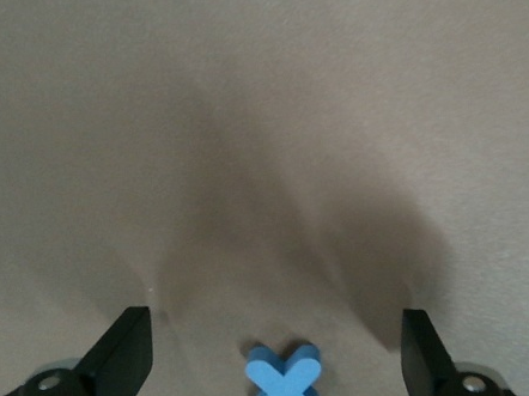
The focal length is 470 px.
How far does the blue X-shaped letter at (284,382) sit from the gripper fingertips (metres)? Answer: 0.018
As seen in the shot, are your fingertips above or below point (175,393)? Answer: above
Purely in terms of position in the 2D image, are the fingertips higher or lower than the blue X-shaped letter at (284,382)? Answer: higher
